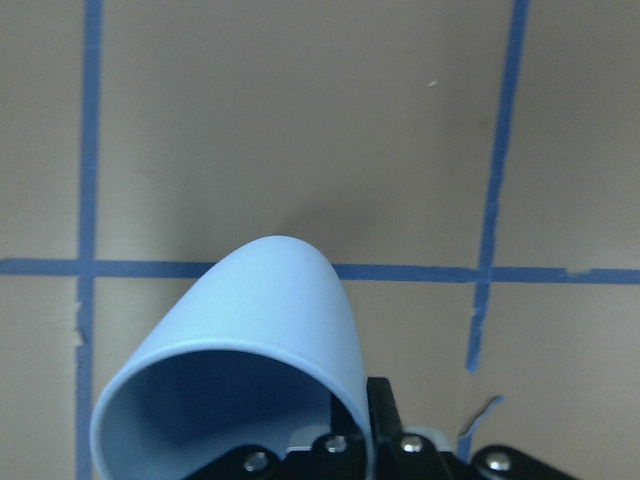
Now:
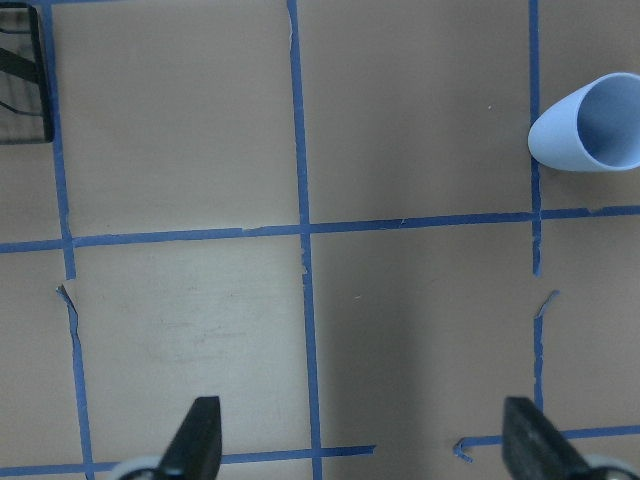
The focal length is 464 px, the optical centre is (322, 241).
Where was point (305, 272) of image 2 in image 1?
[81, 343]
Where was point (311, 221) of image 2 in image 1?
[97, 255]
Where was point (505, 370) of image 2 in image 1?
out of view
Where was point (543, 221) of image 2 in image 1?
[493, 285]
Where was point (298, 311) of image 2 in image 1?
[67, 406]
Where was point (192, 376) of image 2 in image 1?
out of view
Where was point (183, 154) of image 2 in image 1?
out of view
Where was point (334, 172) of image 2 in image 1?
[140, 173]
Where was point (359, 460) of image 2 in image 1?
out of view
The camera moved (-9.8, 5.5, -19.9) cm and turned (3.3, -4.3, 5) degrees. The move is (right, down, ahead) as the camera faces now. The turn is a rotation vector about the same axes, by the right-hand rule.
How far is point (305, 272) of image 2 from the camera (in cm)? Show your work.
In image 1: (81, 343)
Lens distortion: small
Without the rotation = (81, 343) rotated by (-3.3, 4.3, -5) degrees = (131, 386)
Disparity in x = 131 - 305 = -174 px
Pixels from centre = 131 - 322 = -191 px
Depth = (focal length × move right - pixels from centre × move ahead) / disparity = (464 × (-9.8) - (-191) × (-19.9)) / (-174) = (-4547.2 - 3800.9) / (-174) = -8348.1 / (-174) = 48.0 cm
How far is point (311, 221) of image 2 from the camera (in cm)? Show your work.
In image 1: (97, 255)
Lens distortion: small
Without the rotation = (97, 255) rotated by (-3.3, 4.3, -5) degrees = (141, 298)
Disparity in x = 141 - 311 = -170 px
Pixels from centre = 141 - 322 = -181 px
Depth = (focal length × move right - pixels from centre × move ahead) / disparity = (464 × (-9.8) - (-181) × (-19.9)) / (-170) = (-4547.2 - 3601.9) / (-170) = -8149.1 / (-170) = 47.9 cm
